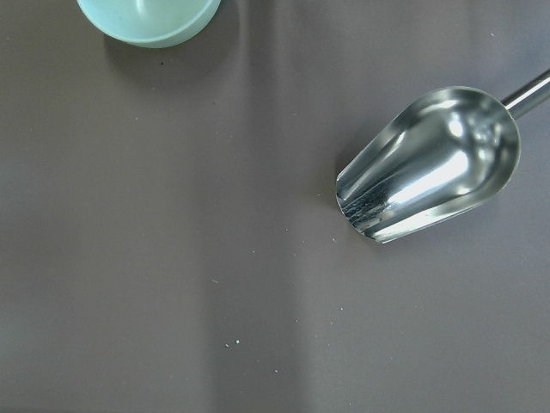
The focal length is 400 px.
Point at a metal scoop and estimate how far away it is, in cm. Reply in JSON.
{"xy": [445, 155], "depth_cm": 32.3}
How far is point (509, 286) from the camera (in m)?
0.342
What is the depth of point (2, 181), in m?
0.406
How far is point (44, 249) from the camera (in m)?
0.399
